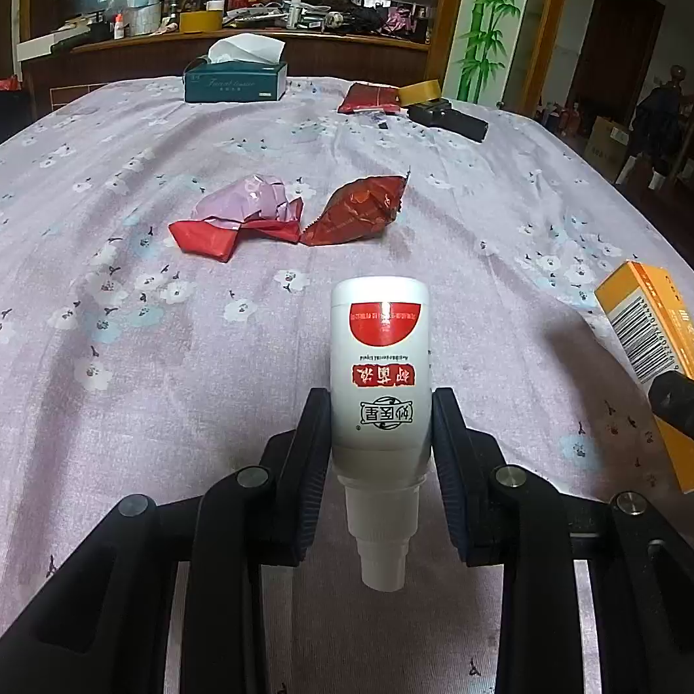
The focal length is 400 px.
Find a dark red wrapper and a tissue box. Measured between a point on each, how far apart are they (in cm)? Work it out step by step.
Dark red wrapper: pixel (360, 207), depth ≈ 24.9 cm
Tissue box: pixel (229, 80), depth ≈ 49.5 cm
Offset in the image plane ≈ 33.0 cm
Depth offset = 49.5 - 24.9 = 24.6 cm
Distance = sqrt(offset in the image plane^2 + depth offset^2) = sqrt(33.0^2 + 24.6^2) = 41.2 cm
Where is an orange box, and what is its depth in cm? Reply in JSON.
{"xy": [641, 301], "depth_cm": 14.5}
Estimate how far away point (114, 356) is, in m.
0.166
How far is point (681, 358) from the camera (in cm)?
12.9
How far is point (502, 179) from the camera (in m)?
0.413
